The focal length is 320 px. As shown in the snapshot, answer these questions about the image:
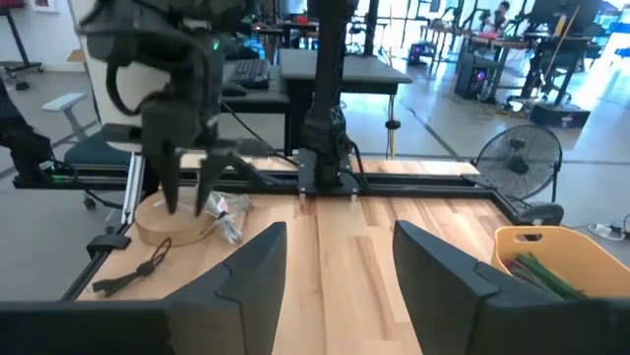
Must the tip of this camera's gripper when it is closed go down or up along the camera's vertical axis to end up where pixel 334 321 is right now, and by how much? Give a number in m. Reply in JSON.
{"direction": "down", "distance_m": 0.167}

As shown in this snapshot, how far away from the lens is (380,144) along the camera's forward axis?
3162 mm

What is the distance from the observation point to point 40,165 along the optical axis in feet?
2.107

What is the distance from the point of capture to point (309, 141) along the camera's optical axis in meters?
0.645

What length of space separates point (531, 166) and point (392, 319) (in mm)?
2275

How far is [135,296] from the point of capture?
43.2 centimetres

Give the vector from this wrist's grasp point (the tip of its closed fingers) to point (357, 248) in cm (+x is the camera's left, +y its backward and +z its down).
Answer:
(-6.6, -43.5, 9.9)

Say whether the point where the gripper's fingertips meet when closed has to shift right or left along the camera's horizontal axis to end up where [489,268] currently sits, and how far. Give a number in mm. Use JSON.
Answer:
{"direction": "right", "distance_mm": 30}

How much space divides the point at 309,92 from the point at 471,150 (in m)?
2.664

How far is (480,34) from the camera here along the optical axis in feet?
14.950

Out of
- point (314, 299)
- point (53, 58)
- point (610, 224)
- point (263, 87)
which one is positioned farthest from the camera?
point (53, 58)

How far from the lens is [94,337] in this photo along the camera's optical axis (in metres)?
0.035

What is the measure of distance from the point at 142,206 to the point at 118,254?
0.095 metres

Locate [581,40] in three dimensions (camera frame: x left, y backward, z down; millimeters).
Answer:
(-3233, -3799, -1663)

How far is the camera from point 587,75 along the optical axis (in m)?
5.022

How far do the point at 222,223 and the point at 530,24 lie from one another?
511.8 centimetres

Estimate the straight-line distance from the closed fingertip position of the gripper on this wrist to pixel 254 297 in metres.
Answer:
0.051

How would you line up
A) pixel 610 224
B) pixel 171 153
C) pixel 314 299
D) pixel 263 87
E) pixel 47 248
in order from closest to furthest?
pixel 171 153 → pixel 314 299 → pixel 263 87 → pixel 47 248 → pixel 610 224

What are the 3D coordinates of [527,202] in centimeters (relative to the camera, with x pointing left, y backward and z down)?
(-156.0, -230.0, 17.1)

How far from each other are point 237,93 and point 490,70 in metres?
4.801

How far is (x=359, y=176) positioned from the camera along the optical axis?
72.6cm

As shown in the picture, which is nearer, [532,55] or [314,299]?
[314,299]

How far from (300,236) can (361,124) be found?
3.188 meters

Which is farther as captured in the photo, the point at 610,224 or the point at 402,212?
the point at 610,224

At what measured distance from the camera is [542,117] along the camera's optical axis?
3.942m

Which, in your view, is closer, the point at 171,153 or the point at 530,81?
the point at 171,153

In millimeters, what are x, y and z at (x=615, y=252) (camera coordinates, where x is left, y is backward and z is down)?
(-1809, -1885, 440)
